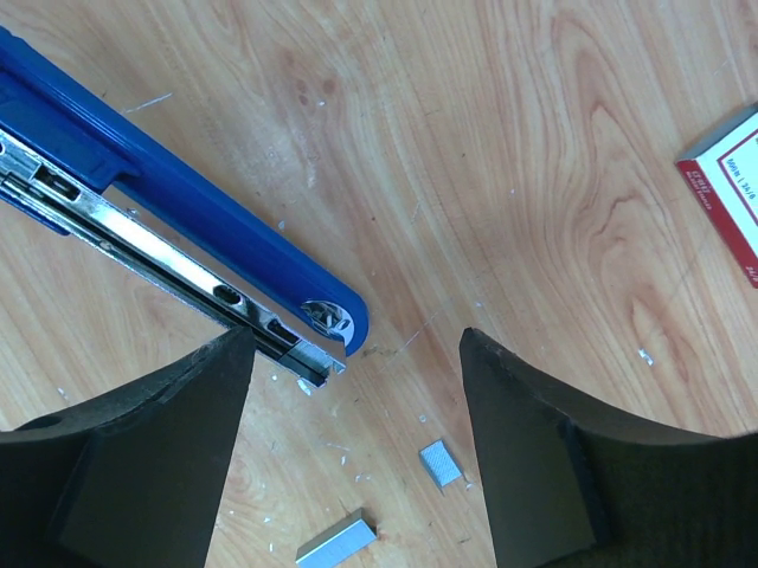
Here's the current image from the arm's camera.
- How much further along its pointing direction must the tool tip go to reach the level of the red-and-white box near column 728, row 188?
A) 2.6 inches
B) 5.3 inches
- A)
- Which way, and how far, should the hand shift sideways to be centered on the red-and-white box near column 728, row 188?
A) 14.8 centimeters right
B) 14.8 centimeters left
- A)
